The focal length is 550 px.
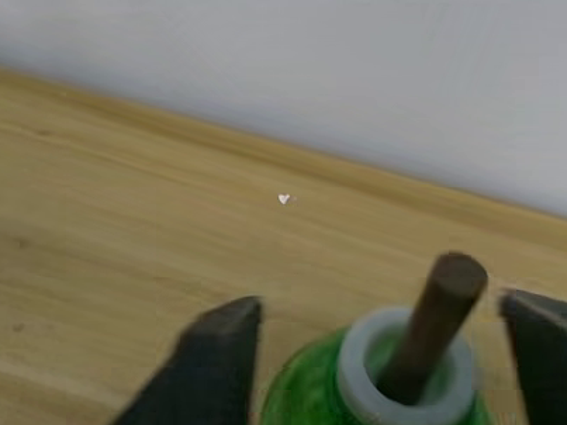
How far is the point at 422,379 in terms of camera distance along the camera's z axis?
0.085m

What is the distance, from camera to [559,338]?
0.244 ft

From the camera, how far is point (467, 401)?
88mm

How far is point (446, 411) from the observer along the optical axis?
8.6 centimetres

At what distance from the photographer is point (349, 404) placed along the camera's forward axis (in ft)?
0.293

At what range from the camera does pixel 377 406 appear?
0.285ft

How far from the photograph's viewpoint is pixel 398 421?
3.38 inches
